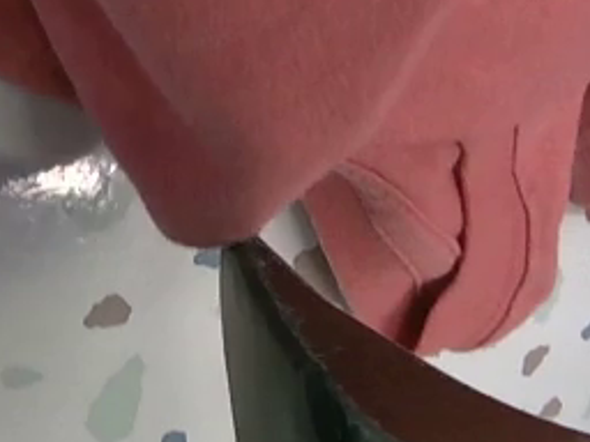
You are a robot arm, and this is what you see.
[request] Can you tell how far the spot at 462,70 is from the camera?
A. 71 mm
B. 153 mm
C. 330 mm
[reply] B.
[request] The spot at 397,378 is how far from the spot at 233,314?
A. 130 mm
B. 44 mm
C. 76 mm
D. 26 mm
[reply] B.
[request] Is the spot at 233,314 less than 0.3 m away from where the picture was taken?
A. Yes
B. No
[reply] A.
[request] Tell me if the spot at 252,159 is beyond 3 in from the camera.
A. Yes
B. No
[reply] A.
